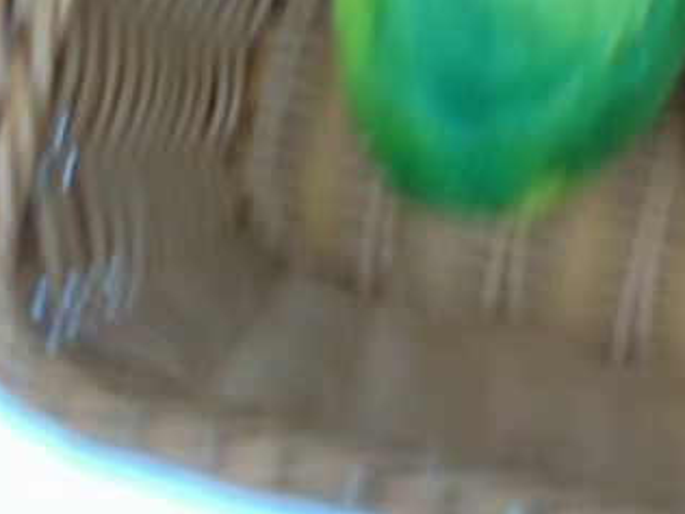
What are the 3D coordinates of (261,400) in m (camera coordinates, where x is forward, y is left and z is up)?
(0.204, 0.012, -0.022)

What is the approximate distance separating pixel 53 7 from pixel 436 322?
0.097m

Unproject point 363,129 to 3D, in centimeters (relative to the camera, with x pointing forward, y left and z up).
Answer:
(22.7, -0.4, 2.2)

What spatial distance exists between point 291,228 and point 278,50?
3.4cm

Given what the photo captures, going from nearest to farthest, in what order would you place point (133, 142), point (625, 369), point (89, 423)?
point (89, 423), point (133, 142), point (625, 369)

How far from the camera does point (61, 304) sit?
0.198m

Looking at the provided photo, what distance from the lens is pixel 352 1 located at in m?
0.216

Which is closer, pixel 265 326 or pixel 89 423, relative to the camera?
pixel 89 423

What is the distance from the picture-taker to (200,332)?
0.217 meters

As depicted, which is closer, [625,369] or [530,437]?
[530,437]

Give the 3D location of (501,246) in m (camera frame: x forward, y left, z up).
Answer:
(0.256, -0.031, 0.002)

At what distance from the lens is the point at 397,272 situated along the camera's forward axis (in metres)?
0.256

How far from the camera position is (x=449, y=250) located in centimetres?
25.6

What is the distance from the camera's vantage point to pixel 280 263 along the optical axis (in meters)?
0.255

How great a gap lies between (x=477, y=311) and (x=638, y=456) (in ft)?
0.164

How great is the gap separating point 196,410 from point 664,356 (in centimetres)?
10.5

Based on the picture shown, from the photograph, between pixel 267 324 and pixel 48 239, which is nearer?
pixel 48 239

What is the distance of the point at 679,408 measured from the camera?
0.241m

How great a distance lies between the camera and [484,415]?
0.715 ft

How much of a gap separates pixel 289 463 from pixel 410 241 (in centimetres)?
7.5

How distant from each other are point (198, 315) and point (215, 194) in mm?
33

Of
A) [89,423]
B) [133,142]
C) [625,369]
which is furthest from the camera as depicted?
[625,369]

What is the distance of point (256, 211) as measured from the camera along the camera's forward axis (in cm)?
25.5
